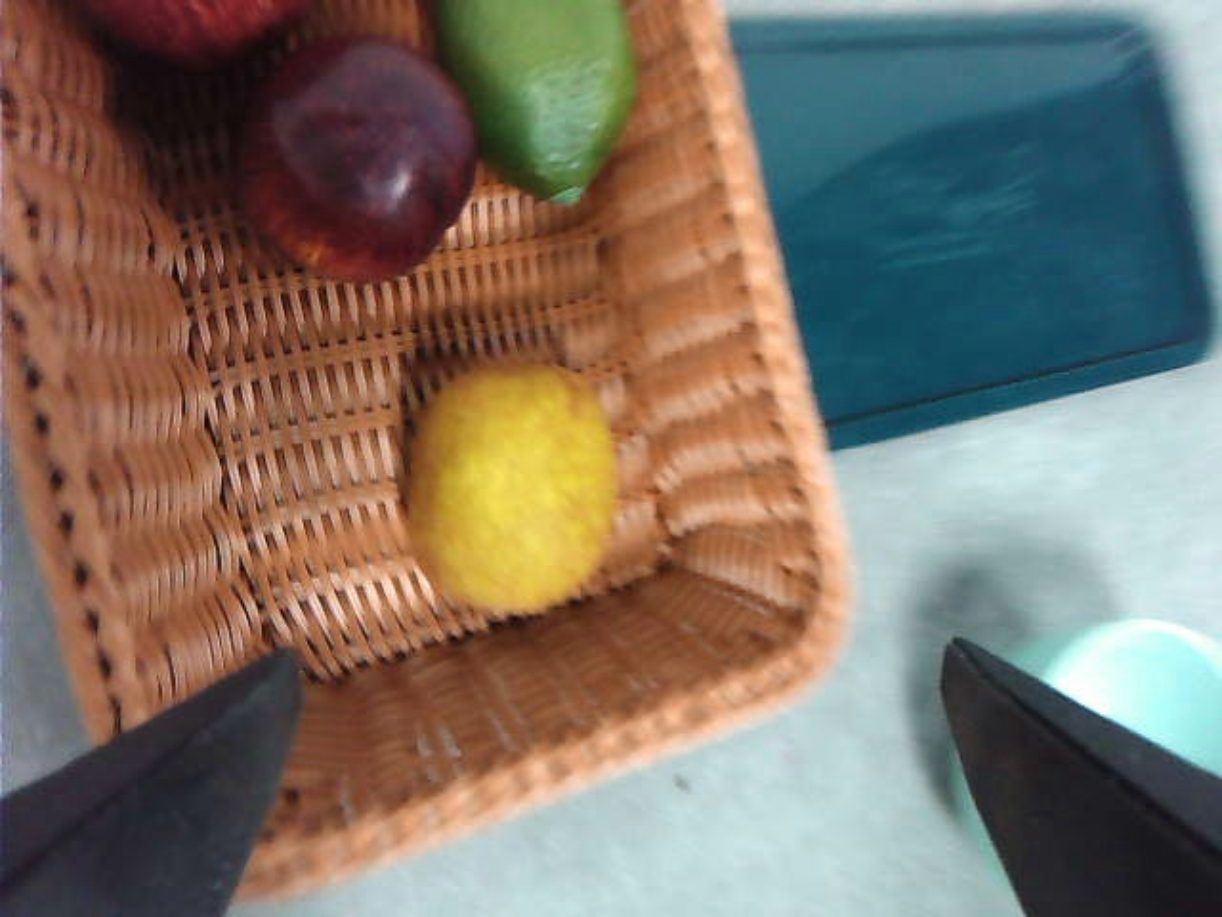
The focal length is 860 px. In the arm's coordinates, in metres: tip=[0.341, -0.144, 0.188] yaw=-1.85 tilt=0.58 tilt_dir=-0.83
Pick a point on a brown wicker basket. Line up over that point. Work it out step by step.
Brown wicker basket: pixel (755, 362)
Spot straight below the gripper: (466, 616)
Offset right in the picture ≈ 0.074 m
Offset up in the picture ≈ 0.074 m
Picture right, in the arm's axes = (cos(yaw), sin(yaw)) = (cos(-1.85), sin(-1.85)) = (-0.276, -0.961)
Picture up, in the arm's axes = (-sin(yaw), cos(yaw)) = (0.961, -0.276)
Move = offset right × picture right + offset up × picture up = 0.074 × (-0.276, -0.961) + 0.074 × (0.961, -0.276) = (0.051, -0.092) m
Goal = tip + move = (0.341, -0.144) + (0.051, -0.092) = (0.392, -0.236) m
Length of the move = √(0.051² + (-0.092)²) = 0.105 m
Lined up before the move (within 0.02 m)? 0.105 ≥ 0.02, so no
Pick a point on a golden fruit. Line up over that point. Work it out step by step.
Golden fruit: pixel (510, 486)
Spot straight below the gripper: (466, 616)
Offset right in the picture ≈ 0.004 m
Offset up in the picture ≈ 0.037 m
Picture right, in the arm's axes = (cos(yaw), sin(yaw)) = (cos(-1.85), sin(-1.85)) = (-0.276, -0.961)
Picture up, in the arm's axes = (-sin(yaw), cos(yaw)) = (0.961, -0.276)
Move = offset right × picture right + offset up × picture up = 0.004 × (-0.276, -0.961) + 0.037 × (0.961, -0.276) = (0.034, -0.014) m
Goal = tip + move = (0.341, -0.144) + (0.034, -0.014) = (0.375, -0.158) m
Length of the move = √(0.034² + (-0.014)²) = 0.037 m
Lined up before the move (within 0.02 m)? 0.037 ≥ 0.02, so no
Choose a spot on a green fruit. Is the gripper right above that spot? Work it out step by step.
Green fruit: pixel (543, 77)
Spot straight below the gripper: (466, 616)
Offset right in the picture ≈ 0.010 m
Offset up in the picture ≈ 0.147 m
Picture right, in the arm's axes = (cos(yaw), sin(yaw)) = (cos(-1.85), sin(-1.85)) = (-0.276, -0.961)
Picture up, in the arm's axes = (-sin(yaw), cos(yaw)) = (0.961, -0.276)
Move = offset right × picture right + offset up × picture up = 0.010 × (-0.276, -0.961) + 0.147 × (0.961, -0.276) = (0.139, -0.050) m
Goal = tip + move = (0.341, -0.144) + (0.139, -0.050) = (0.480, -0.194) m
Length of the move = √(0.139² + (-0.050)²) = 0.148 m
Lined up (within 0.02 m)? 0.148 ≥ 0.02, so no
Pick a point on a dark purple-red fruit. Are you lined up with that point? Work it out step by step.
Dark purple-red fruit: pixel (358, 153)
Spot straight below the gripper: (466, 616)
Offset right in the picture ≈ -0.038 m
Offset up in the picture ≈ 0.115 m
Picture right, in the arm's axes = (cos(yaw), sin(yaw)) = (cos(-1.85), sin(-1.85)) = (-0.276, -0.961)
Picture up, in the arm's axes = (-sin(yaw), cos(yaw)) = (0.961, -0.276)
Move = offset right × picture right + offset up × picture up = -0.038 × (-0.276, -0.961) + 0.115 × (0.961, -0.276) = (0.121, 0.005) m
Goal = tip + move = (0.341, -0.144) + (0.121, 0.005) = (0.462, -0.139) m
Length of the move = √(0.121² + 0.005²) = 0.121 m
Lined up (within 0.02 m)? 0.121 ≥ 0.02, so no
